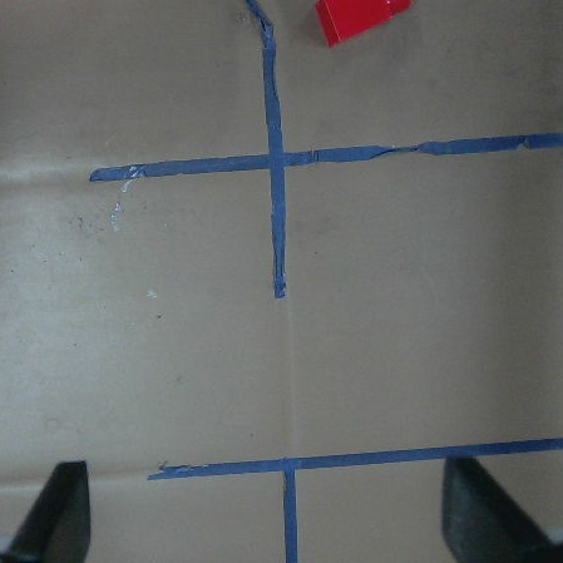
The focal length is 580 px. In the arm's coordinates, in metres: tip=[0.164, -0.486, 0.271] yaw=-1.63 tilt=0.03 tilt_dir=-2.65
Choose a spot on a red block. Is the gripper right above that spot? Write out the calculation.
Red block: at (363, 4)
Where the gripper would land: (230, 287)
Error right in the picture ≈ 0.087 m
Error up in the picture ≈ 0.187 m
Picture right, in the arm's axes = (cos(yaw), sin(yaw)) = (cos(-1.63), sin(-1.63)) = (-0.059, -0.998)
Picture up, in the arm's axes = (-sin(yaw), cos(yaw)) = (0.998, -0.059)
Move = error right * picture right + error up * picture up = 0.087 * (-0.059, -0.998) + 0.187 * (0.998, -0.059) = (0.181, -0.098) m
Goal = tip + move = (0.164, -0.486) + (0.181, -0.098) = (0.345, -0.584) m
Length of the move = sqrt(0.181^2 + (-0.098)^2) = 0.206 m
Lined up (within 0.02 m)? 0.206 >= 0.02, so no
